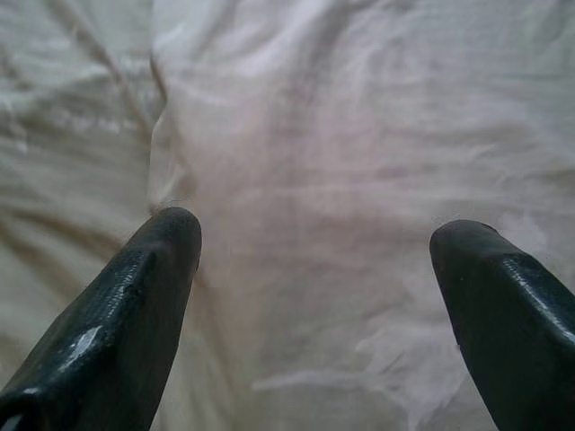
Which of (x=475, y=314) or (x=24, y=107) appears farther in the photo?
(x=24, y=107)

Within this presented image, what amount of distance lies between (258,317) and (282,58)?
5.90 inches

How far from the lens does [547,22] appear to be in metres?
0.276

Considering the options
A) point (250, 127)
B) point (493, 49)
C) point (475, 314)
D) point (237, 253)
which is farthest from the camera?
point (493, 49)

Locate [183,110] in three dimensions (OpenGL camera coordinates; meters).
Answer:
(-0.056, 0.055, -0.190)

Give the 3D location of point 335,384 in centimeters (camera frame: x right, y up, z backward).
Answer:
(1.8, -6.8, -14.5)

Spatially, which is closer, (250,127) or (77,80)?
(250,127)

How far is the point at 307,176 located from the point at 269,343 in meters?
0.080

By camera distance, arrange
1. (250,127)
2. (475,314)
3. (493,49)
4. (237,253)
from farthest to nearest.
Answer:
(493,49) > (250,127) > (237,253) > (475,314)

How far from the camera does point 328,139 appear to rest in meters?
0.192

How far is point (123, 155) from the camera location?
266mm

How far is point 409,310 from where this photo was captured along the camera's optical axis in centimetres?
16.1

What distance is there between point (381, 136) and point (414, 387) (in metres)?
0.126

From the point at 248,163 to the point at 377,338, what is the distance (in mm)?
100

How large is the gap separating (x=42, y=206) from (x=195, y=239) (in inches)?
7.61

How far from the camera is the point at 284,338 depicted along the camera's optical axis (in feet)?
0.490

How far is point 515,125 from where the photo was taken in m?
0.222

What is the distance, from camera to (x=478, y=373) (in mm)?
79

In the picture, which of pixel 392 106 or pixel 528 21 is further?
pixel 528 21

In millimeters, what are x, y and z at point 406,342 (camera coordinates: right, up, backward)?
(50, -55, -155)

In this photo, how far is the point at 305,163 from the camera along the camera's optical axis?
18.2 cm

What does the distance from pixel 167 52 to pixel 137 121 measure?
0.272 feet

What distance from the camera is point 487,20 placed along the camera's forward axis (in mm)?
269
